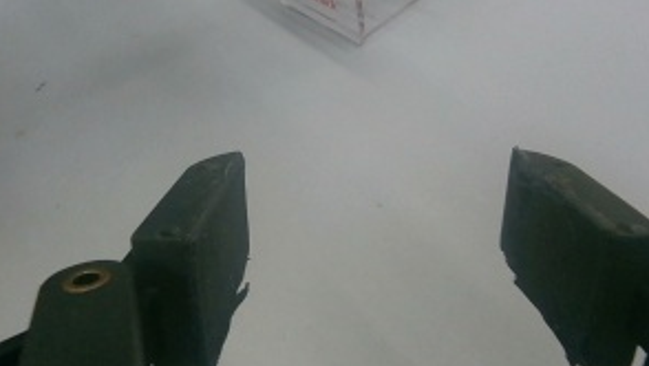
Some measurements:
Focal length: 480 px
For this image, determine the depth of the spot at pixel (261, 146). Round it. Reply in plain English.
Looking through the camera, the spot at pixel (261, 146) is about 25 centimeters away.

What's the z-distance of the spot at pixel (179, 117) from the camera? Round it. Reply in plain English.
From where the picture was taken, the spot at pixel (179, 117) is about 27 centimeters away.

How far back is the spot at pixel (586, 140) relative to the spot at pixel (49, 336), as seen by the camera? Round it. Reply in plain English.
Subtracting the depth of the spot at pixel (49, 336) from that of the spot at pixel (586, 140) gives 16 centimeters.

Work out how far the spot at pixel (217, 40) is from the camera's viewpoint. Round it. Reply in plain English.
The spot at pixel (217, 40) lies at roughly 31 centimeters from the camera.

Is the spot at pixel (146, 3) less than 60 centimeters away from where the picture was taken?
Yep

